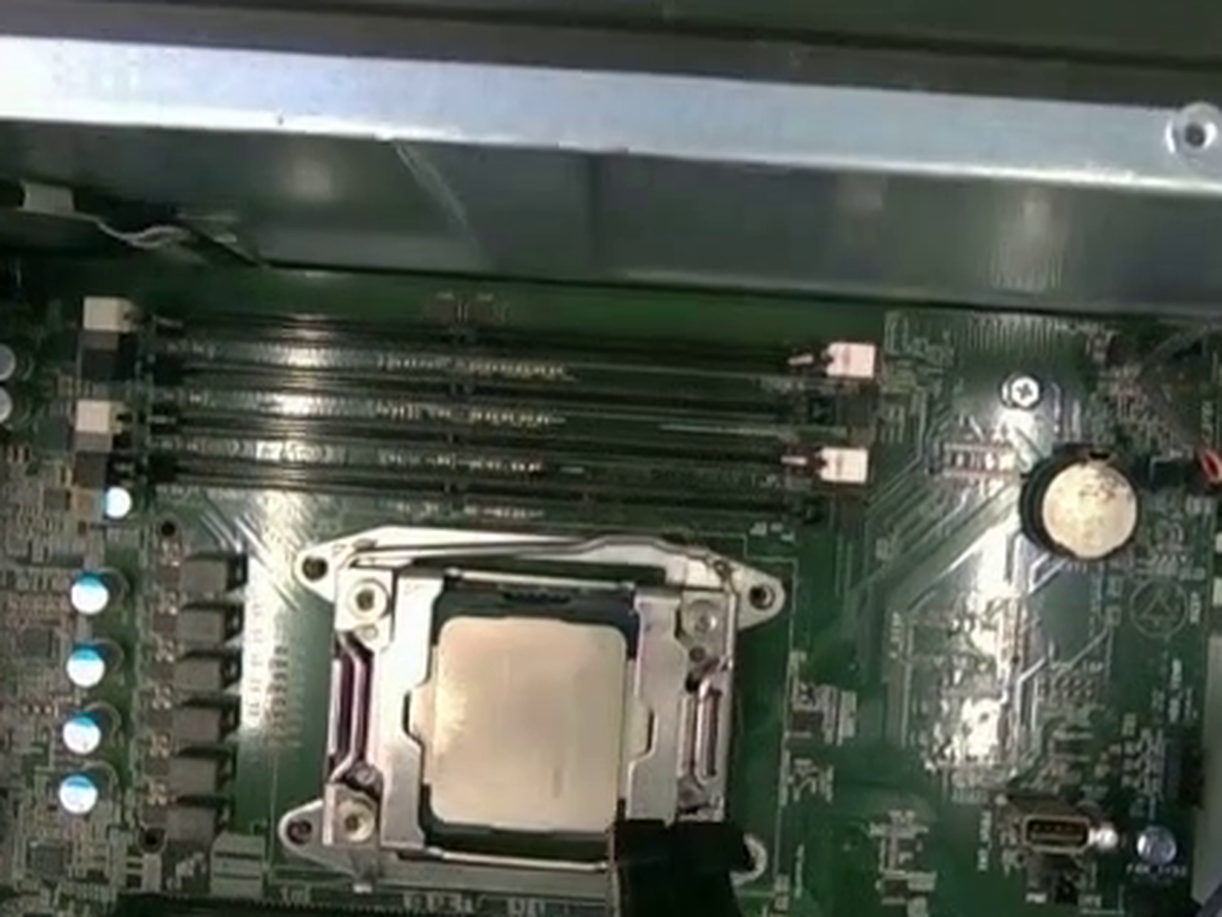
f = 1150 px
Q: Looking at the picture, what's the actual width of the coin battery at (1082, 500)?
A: Looks like 2.4 centimeters.
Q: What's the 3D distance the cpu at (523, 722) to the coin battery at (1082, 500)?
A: Roughly 12.6 centimeters.
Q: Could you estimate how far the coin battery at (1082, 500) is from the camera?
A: It's roughly 23.9 centimeters from the lens.
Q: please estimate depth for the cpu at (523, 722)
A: The cpu at (523, 722) sits about 23.7 centimeters away.
